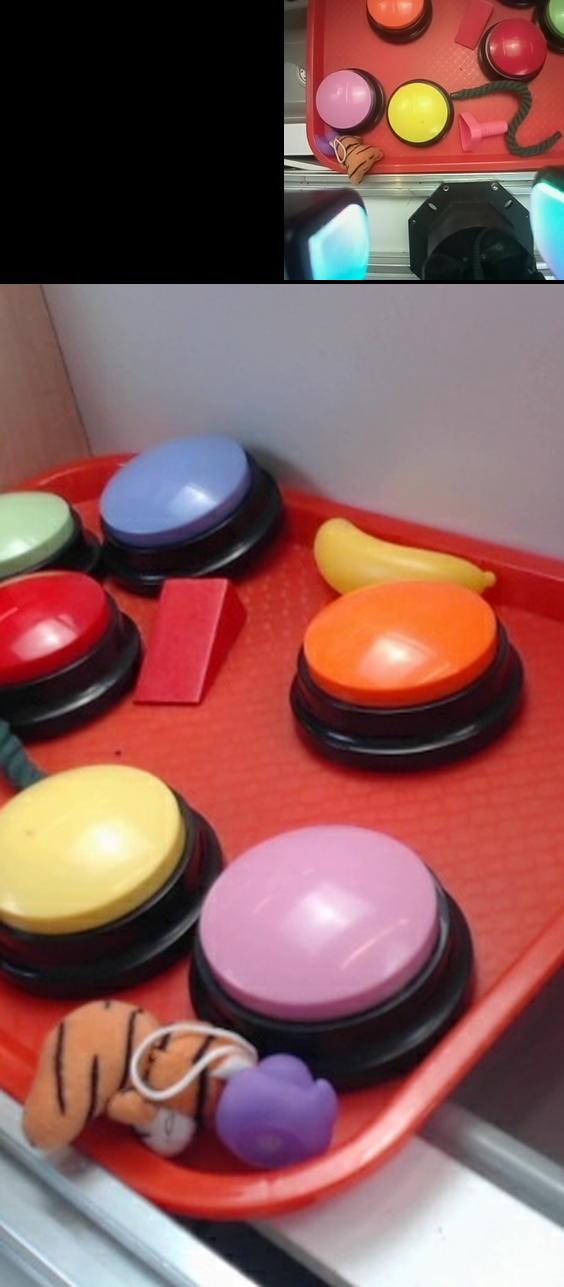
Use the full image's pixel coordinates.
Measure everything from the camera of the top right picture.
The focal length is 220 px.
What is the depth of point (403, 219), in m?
0.283
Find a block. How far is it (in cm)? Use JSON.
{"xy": [474, 23], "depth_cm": 28.4}
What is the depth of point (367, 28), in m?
0.291
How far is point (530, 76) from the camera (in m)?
0.267
